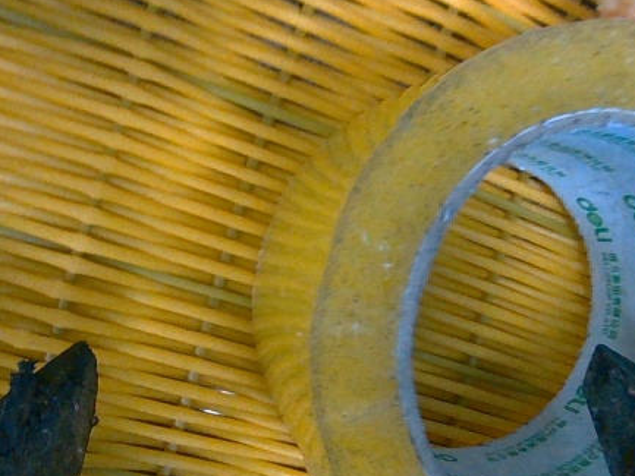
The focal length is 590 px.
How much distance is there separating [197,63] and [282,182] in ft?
0.108

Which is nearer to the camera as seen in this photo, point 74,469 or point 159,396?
point 74,469

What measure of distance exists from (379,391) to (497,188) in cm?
8.4

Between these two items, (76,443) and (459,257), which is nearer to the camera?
(76,443)

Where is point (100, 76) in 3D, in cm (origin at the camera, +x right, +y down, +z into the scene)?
(-4.6, -3.4, 12.3)

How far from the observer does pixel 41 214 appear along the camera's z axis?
0.398ft

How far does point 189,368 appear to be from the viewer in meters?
0.131

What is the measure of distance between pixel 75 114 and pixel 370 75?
6.9 cm

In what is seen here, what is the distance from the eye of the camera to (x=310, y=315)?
3.53 inches

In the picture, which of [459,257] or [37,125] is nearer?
[37,125]

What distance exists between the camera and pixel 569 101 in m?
0.101

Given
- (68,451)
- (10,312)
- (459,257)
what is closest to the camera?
(68,451)

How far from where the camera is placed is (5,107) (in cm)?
11.8

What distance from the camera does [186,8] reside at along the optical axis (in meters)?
0.129

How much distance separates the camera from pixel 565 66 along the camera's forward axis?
0.100 metres

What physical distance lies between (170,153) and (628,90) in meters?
0.090

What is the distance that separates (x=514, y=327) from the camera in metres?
0.159

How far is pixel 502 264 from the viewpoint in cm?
15.5

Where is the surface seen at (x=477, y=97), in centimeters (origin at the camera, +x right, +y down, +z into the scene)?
(2.5, -2.2, 9.5)

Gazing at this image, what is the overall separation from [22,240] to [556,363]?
0.454ft

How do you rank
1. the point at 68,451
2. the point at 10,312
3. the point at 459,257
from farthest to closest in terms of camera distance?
the point at 459,257 > the point at 10,312 > the point at 68,451

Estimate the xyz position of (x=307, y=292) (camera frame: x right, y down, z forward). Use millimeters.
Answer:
(-2, 9, 94)

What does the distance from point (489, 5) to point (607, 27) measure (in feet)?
0.182
